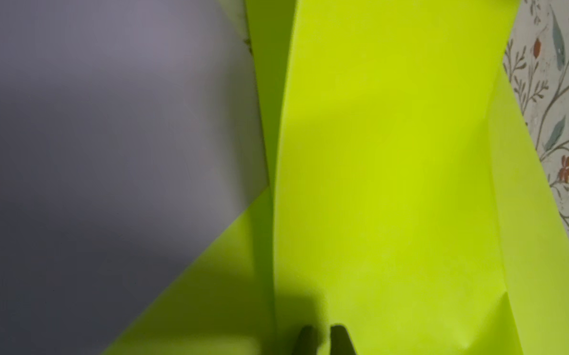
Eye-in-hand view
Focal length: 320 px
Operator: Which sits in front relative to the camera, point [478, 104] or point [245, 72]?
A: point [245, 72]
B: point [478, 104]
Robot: A
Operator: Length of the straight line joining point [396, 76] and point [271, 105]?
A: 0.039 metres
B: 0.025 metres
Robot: A
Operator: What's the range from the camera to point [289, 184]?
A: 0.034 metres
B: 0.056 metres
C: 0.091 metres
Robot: C
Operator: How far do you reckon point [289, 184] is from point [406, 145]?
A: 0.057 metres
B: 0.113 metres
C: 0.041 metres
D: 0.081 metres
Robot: C
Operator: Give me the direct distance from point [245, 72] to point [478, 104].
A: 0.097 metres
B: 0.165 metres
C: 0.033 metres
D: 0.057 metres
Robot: A
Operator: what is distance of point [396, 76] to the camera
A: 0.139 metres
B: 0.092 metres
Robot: B
